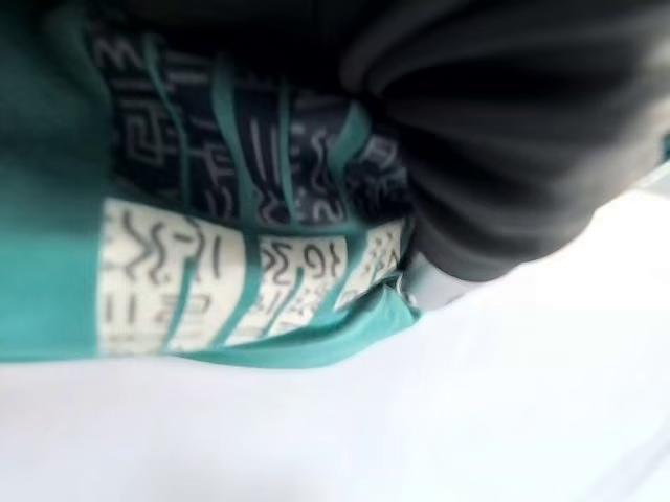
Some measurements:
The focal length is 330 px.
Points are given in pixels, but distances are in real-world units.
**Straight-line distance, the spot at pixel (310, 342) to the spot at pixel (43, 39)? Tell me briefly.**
My estimate is 114 mm.

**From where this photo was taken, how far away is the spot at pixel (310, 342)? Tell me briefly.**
The spot at pixel (310, 342) sits about 132 mm away.

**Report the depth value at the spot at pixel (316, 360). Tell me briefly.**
The spot at pixel (316, 360) sits about 143 mm away.

